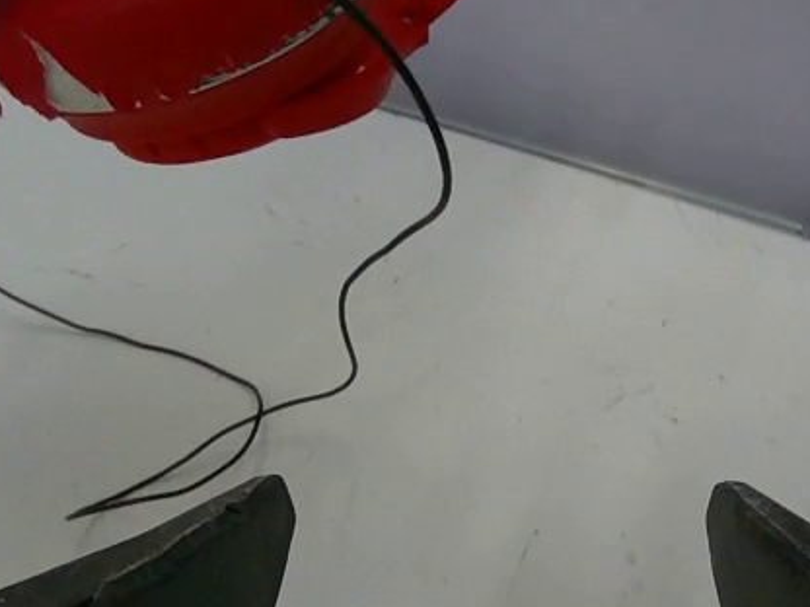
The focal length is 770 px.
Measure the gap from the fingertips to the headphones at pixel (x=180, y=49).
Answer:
roughly 11.8 centimeters
